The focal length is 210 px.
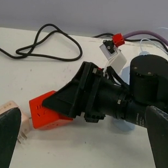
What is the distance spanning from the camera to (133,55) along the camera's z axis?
63.8cm

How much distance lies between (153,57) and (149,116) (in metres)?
0.185

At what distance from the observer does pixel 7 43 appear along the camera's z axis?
603 mm

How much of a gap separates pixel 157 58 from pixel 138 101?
7.2cm

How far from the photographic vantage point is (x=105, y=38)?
686 mm

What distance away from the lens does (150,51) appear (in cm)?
65.6

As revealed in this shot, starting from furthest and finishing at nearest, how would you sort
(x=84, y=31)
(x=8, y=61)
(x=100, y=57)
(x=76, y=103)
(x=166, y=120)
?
(x=84, y=31)
(x=100, y=57)
(x=8, y=61)
(x=76, y=103)
(x=166, y=120)

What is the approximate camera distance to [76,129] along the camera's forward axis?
464 mm

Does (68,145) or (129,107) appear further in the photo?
(68,145)

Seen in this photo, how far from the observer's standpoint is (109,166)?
16.65 inches

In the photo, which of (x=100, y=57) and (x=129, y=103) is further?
(x=100, y=57)

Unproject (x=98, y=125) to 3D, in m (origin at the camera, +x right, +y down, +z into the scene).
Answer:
(0.032, 0.092, 0.477)

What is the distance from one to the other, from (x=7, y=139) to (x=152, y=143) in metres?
0.089

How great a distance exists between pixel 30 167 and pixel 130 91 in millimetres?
240

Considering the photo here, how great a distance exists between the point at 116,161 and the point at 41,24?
47.3 cm

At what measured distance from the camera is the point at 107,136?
462mm

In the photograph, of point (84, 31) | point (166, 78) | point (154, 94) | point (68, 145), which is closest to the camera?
point (166, 78)

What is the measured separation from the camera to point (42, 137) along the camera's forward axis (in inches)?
17.54

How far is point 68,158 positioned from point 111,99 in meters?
0.159

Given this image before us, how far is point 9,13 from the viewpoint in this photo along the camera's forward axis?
65.4 cm

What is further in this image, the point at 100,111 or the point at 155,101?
the point at 100,111

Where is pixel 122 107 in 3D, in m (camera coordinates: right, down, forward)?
(0.063, 0.039, 0.346)

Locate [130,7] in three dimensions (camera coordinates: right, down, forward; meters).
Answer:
(0.139, -0.231, 0.623)
